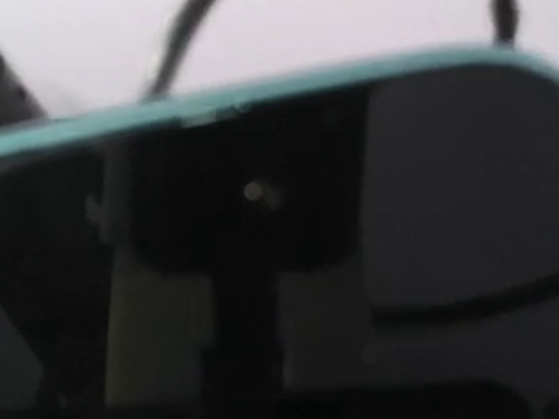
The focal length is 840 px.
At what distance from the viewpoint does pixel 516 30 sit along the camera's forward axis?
24.11 inches

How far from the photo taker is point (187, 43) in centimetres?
59.4

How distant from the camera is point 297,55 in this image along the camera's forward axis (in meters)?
0.605

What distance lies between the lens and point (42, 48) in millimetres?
586

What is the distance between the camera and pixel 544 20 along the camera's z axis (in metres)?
0.611

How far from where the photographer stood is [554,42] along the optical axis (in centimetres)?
61.8

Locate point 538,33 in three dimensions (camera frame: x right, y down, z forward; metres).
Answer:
(0.194, -0.134, 0.614)

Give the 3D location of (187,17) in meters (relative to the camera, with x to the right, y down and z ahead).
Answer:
(-0.065, -0.135, 0.588)

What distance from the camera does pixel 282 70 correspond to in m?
0.608

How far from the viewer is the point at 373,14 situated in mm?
598

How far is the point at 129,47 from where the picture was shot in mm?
591

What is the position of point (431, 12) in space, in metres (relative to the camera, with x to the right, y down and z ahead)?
(0.110, -0.144, 0.601)
